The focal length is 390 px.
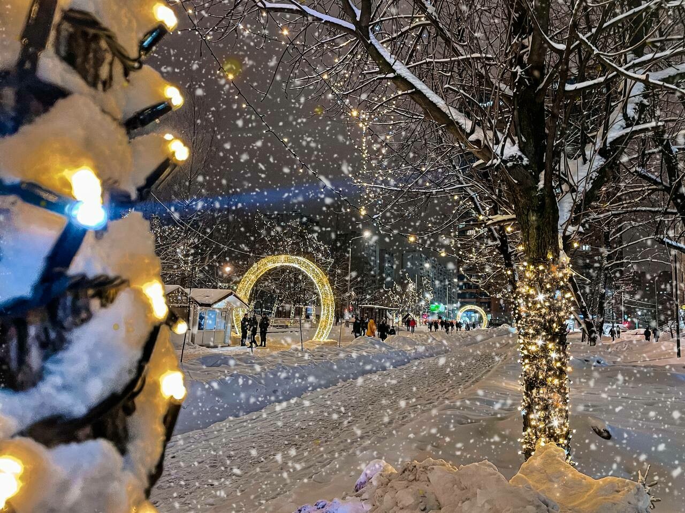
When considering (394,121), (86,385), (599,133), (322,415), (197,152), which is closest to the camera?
(86,385)

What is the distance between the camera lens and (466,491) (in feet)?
8.46

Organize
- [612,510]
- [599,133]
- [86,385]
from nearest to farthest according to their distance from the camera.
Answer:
[86,385], [612,510], [599,133]

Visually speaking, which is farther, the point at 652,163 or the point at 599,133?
the point at 652,163

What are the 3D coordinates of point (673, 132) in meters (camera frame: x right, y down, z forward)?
(5.35, -2.00, 6.37)

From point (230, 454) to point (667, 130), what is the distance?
9162 mm

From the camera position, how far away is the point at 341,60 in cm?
624

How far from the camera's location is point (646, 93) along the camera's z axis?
557 centimetres

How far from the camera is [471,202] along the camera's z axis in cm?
916

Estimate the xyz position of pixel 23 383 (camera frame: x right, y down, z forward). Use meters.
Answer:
(-0.73, 0.29, 0.90)

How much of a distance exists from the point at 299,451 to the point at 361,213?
163 inches

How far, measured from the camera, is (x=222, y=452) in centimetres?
627

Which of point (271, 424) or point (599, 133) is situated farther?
point (271, 424)

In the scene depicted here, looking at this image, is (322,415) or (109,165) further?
(322,415)

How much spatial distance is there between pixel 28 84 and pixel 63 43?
177 mm

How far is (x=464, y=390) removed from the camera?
1088 centimetres

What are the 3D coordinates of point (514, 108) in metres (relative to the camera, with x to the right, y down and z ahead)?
(2.10, -1.80, 4.81)

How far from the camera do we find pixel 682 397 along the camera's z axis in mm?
9898

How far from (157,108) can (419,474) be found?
9.46 ft

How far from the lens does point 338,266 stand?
61.8 meters

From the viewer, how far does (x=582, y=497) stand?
2.75 meters

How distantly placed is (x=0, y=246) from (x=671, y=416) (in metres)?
10.4

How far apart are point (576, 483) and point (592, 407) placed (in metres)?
6.39
